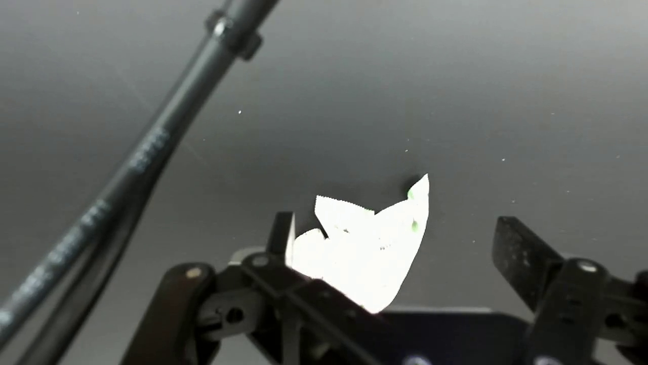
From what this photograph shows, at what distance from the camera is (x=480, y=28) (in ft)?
1.312

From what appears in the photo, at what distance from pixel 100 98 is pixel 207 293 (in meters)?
0.393

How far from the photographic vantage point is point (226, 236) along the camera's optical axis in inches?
18.67

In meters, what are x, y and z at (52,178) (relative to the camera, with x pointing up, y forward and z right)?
(0.007, 0.439, -0.323)

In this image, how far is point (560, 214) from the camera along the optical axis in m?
0.484

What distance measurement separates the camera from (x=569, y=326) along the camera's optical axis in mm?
82

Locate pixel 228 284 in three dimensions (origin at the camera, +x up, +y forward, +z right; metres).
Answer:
(-0.030, 0.112, -0.029)

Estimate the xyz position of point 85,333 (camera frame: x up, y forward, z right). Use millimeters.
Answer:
(-210, 523, -338)

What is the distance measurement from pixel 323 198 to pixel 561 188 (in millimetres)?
301

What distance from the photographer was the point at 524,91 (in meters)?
0.426

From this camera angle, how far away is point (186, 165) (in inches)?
17.29

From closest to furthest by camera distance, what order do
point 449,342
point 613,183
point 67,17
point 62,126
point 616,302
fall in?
1. point 449,342
2. point 616,302
3. point 67,17
4. point 62,126
5. point 613,183

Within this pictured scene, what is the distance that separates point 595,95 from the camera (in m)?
0.431

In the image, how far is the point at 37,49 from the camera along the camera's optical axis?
390 mm

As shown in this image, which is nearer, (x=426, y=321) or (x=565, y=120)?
(x=426, y=321)

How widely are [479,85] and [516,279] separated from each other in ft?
1.088

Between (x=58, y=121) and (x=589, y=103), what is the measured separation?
1.990 ft

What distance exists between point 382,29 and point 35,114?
0.393 meters

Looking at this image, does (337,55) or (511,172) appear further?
(511,172)

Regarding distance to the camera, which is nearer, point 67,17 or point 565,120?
point 67,17

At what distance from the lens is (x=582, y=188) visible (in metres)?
0.472

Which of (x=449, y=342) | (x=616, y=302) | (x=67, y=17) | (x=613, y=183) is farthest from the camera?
(x=613, y=183)

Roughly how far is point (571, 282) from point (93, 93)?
18.11 inches
